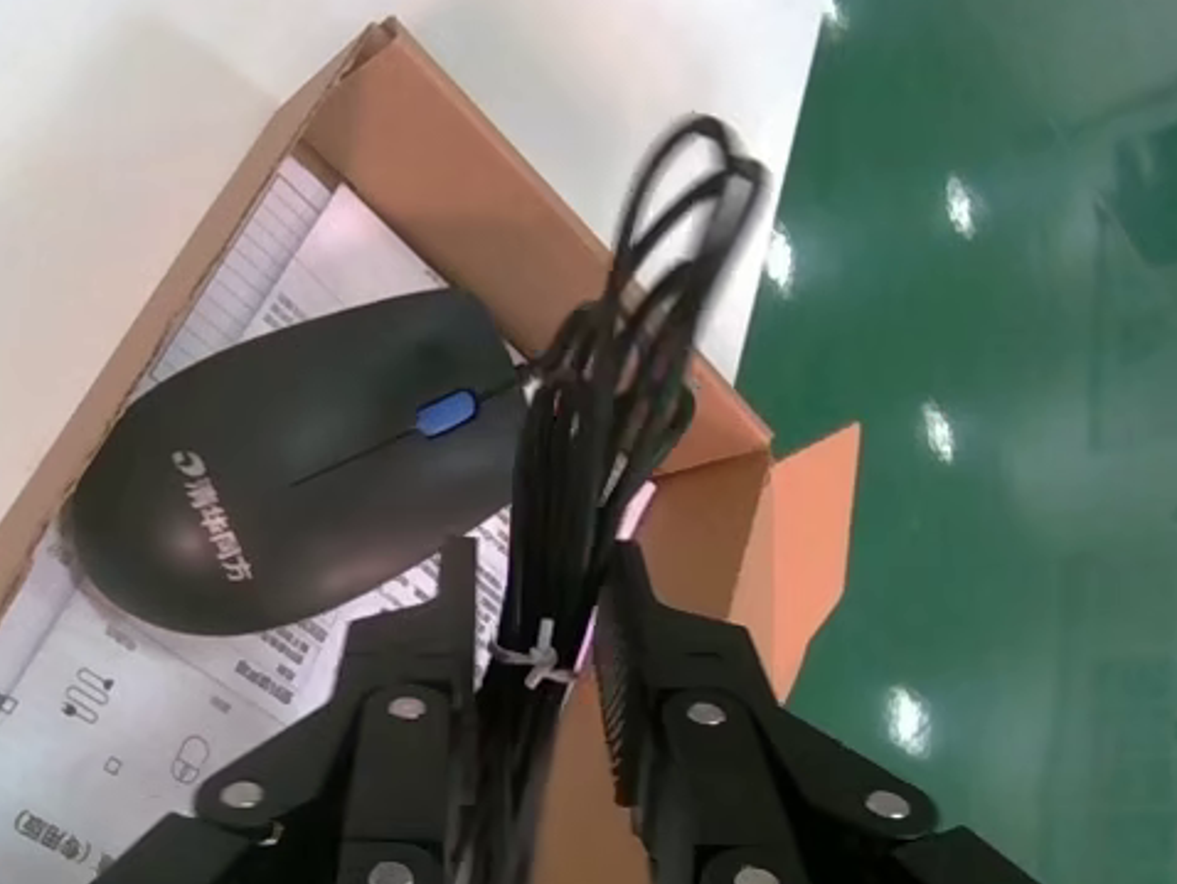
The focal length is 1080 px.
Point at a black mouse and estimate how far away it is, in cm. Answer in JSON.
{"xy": [279, 461], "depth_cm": 22.1}
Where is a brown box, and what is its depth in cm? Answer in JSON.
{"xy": [417, 141], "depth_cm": 27.1}
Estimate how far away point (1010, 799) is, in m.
1.985
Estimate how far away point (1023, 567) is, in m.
2.130
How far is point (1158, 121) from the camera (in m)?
2.925
